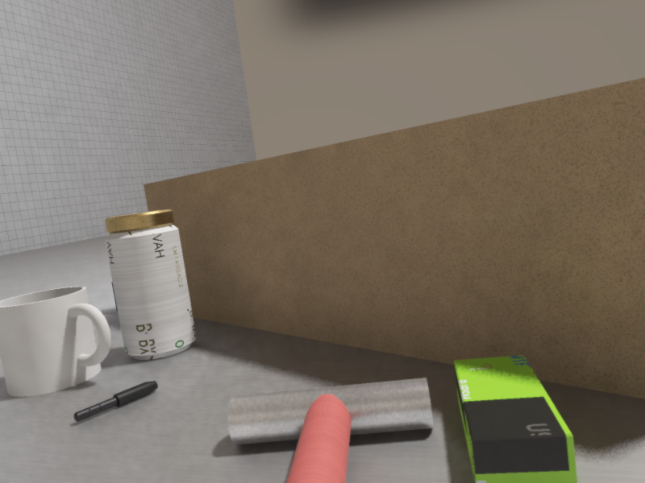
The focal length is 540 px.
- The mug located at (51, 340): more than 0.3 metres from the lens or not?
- Yes.
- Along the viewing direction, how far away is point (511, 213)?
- Approximately 0.333 metres.
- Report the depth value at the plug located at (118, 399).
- Approximately 0.389 metres.
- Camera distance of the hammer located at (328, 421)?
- Approximately 0.263 metres.
